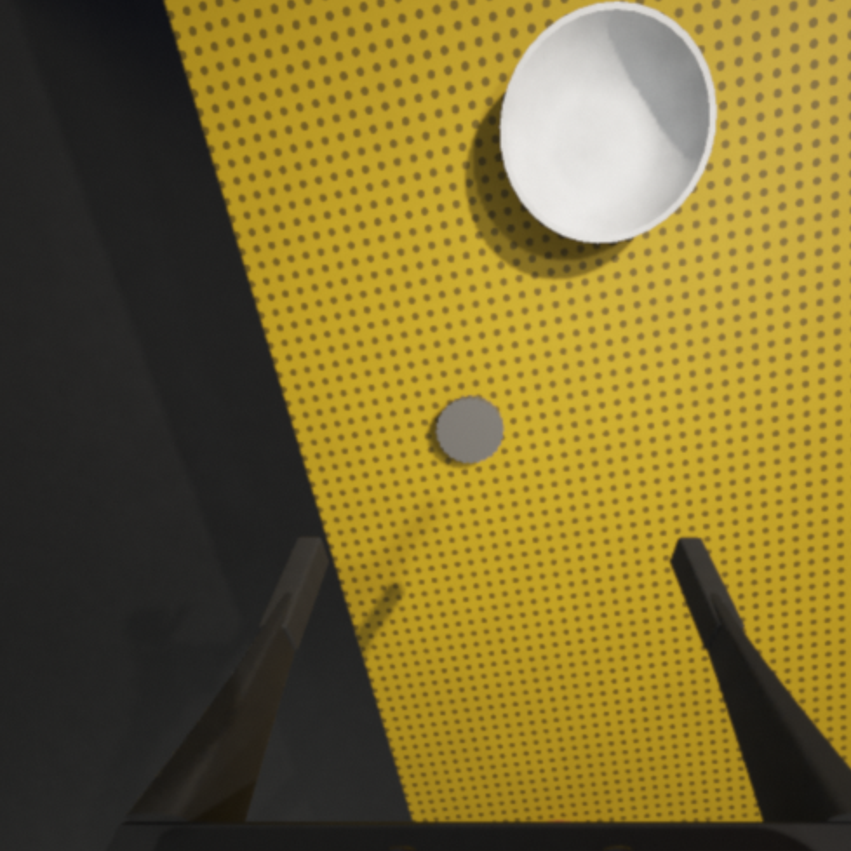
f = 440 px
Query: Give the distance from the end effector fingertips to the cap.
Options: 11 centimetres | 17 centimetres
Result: 17 centimetres
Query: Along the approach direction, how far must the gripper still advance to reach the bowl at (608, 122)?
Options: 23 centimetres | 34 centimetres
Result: 23 centimetres
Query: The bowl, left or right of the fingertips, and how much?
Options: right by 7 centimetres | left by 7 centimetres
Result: right by 7 centimetres
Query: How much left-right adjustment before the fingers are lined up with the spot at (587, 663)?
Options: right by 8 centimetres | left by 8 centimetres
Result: right by 8 centimetres
